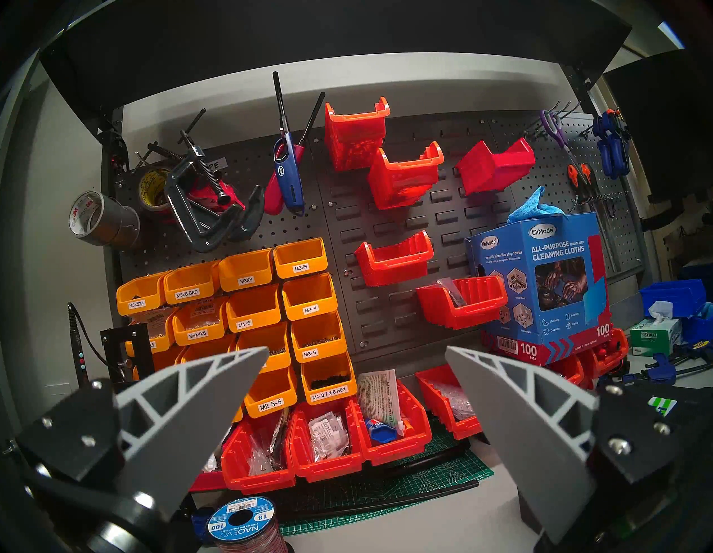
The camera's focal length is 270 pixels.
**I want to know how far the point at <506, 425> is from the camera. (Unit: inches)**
2.9 inches.

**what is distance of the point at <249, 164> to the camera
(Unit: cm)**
56.9 centimetres.

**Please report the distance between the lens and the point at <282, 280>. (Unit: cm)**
51.6 centimetres.

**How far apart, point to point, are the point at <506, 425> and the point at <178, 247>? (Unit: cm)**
63.4 centimetres.

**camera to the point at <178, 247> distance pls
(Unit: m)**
0.539 metres.

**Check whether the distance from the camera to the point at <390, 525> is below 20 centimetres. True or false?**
False.

